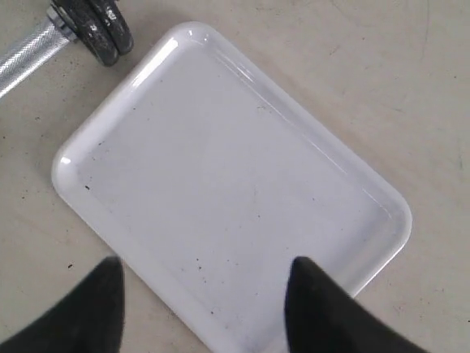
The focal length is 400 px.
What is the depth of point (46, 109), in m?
0.36
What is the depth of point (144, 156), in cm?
34.6
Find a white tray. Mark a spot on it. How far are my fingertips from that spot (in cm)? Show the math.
Where the fingertips would meet: at (208, 285), depth ≈ 12.0 cm
White tray: at (204, 175), depth ≈ 33.9 cm
Ahead = object depth - fingertip depth = 33.9 - 12.0 = 21.9 cm
Right of the fingertips ≈ -0.4 cm
Down from the fingertips ≈ -3.5 cm
Total distance = sqrt(ahead^2 + right^2 + down^2) = sqrt(21.9^2 + (-0.4)^2 + (-3.5)^2) = 22.2 cm
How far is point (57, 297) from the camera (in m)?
0.35
